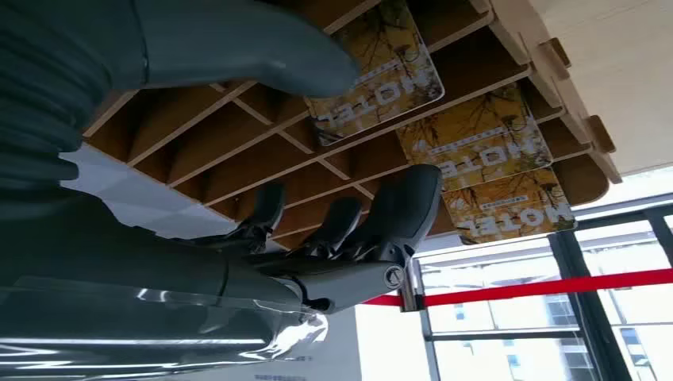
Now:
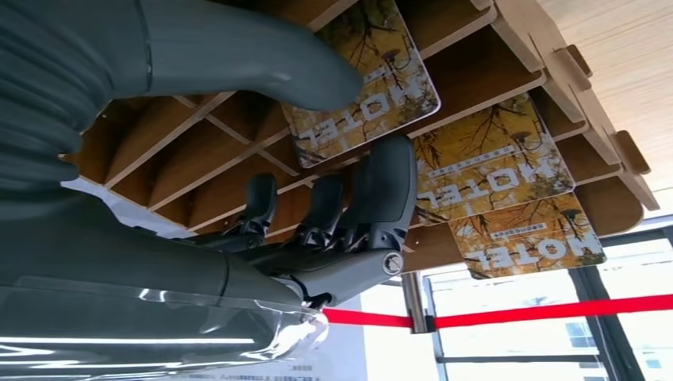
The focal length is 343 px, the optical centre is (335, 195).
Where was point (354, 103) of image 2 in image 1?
[368, 90]
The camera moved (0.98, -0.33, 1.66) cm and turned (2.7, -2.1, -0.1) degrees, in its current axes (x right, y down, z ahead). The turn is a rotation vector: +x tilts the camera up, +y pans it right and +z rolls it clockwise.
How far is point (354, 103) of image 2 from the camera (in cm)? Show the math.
Same point in image 1: (368, 90)
Lens distortion: small
Without the rotation = (368, 90) rotated by (-2.7, 2.1, 0.1) degrees = (380, 107)
Shift in x = 380 − 354 = 26 px
Pixels from centre = 380 − 335 = 45 px
Depth = (focal length × move right − pixels from centre × move ahead) / shift = (343 × 0.98 − 45 × 1.66) / 26 = (336.14 − 74.7) / 26 = 261.44 / 26 = 10.1 cm
